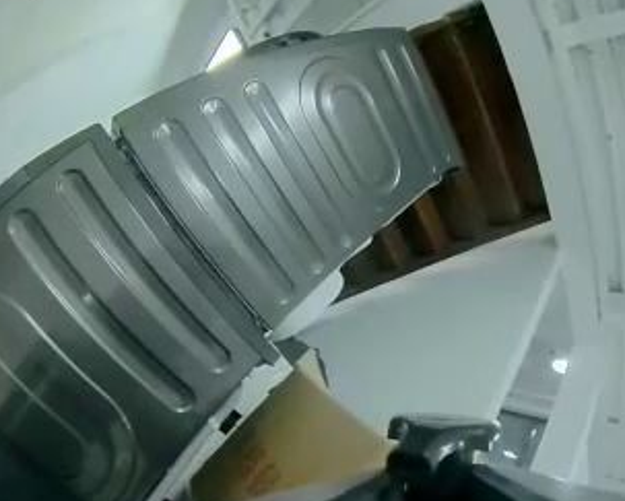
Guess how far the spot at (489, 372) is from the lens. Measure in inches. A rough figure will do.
about 42 in
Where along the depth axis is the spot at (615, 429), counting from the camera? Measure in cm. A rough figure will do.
about 188 cm
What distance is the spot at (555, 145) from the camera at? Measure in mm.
about 1213 mm
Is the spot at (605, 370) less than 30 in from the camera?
no
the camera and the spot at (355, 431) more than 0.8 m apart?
no
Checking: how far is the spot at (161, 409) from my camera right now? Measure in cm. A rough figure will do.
about 50 cm
